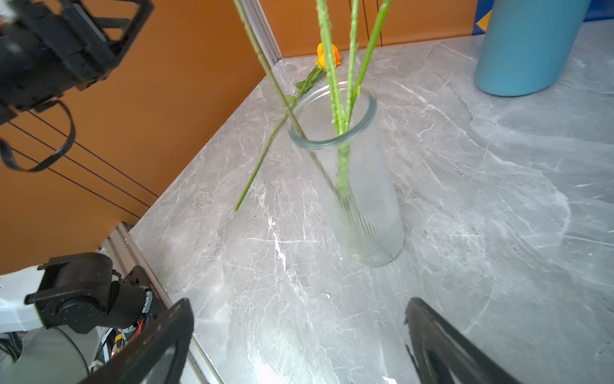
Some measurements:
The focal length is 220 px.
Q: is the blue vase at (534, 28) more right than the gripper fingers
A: Yes.
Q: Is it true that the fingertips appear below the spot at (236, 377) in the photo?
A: No.
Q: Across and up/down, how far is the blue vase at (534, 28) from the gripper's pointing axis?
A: Right: 29.2 cm / up: 12.9 cm.
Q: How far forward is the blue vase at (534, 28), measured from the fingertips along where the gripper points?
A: 25.2 cm.
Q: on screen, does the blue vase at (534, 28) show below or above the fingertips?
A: Above.
